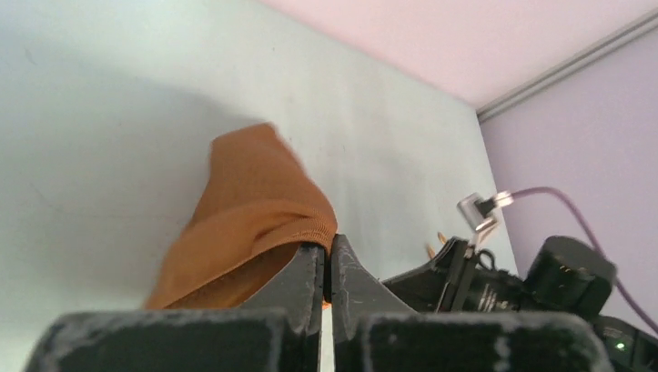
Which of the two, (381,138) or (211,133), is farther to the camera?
(381,138)

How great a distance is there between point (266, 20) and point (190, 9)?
12.8cm

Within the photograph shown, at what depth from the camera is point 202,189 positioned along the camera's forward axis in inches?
18.39

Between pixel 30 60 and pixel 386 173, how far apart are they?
19.97 inches

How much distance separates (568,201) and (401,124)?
0.414m

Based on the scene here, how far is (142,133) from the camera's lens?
448 millimetres

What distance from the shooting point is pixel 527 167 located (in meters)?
0.930

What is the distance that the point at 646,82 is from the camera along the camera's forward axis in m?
0.764

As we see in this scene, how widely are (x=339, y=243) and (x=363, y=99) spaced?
62.6 centimetres

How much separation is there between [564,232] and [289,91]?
665mm

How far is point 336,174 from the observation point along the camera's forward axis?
0.612 metres

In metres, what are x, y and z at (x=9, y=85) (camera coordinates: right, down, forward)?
(-0.311, -0.098, 0.385)

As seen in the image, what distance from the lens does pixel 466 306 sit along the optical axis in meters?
0.407

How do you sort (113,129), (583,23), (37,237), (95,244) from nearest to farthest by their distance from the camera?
(37,237) < (95,244) < (113,129) < (583,23)

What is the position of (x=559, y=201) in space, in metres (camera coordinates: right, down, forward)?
(0.514, 0.035, 0.859)

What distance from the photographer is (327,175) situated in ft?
1.967

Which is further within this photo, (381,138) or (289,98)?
(381,138)

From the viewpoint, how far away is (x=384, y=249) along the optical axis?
2.028ft

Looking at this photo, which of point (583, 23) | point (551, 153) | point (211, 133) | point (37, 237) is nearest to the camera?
point (37, 237)

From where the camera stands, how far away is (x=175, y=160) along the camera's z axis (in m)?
0.459

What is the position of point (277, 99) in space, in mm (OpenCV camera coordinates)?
(-78, -130, 593)

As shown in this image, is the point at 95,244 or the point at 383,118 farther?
the point at 383,118

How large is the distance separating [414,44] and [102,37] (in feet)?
1.826
